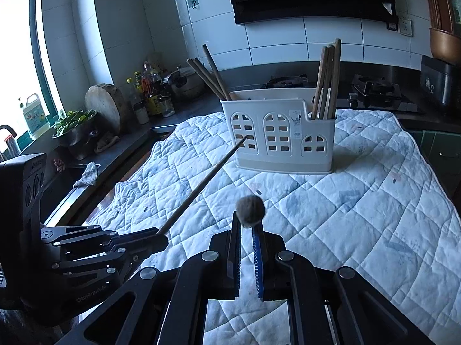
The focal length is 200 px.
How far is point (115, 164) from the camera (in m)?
0.649
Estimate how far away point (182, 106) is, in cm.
99.7
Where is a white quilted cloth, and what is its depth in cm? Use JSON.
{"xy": [382, 217], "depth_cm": 23.8}
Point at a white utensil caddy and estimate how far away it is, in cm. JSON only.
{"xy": [284, 142], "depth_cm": 33.1}
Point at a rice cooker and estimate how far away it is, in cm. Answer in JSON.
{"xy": [186, 85], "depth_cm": 99.6}
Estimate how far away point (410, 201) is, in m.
0.242
